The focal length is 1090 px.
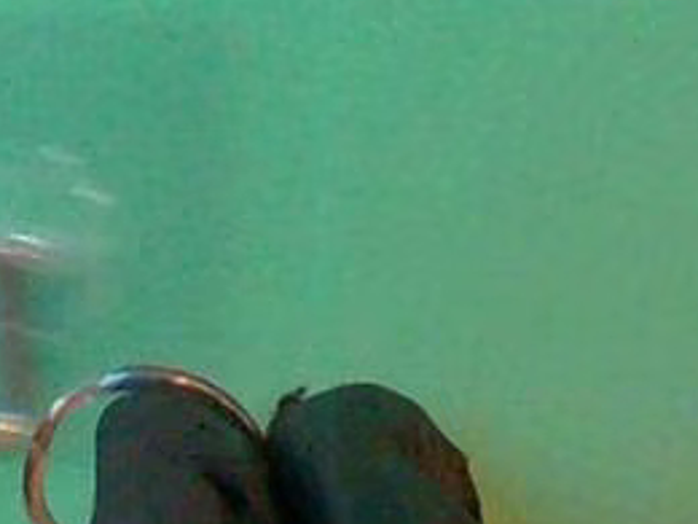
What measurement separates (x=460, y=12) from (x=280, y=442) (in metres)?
0.07

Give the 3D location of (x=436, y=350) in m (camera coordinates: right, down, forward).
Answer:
(0.011, 0.012, 0.148)

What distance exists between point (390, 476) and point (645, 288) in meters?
0.07

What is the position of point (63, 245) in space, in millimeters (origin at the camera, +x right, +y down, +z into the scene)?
(-45, -3, 166)

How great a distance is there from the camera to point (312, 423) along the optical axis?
0.09 meters

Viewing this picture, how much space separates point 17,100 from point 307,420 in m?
0.09

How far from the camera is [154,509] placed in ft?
0.24

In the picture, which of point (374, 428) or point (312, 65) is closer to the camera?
point (374, 428)

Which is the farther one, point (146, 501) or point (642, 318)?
point (642, 318)

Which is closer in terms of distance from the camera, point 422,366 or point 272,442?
point 272,442

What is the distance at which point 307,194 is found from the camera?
0.15 m

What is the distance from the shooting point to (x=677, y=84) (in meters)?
0.13

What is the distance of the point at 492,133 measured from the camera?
0.459ft

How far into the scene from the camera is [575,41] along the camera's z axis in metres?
0.13

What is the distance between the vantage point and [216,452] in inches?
3.20

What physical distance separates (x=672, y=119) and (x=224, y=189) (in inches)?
2.32

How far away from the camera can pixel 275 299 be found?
15.6 cm

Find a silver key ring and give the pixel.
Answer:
(79,420)
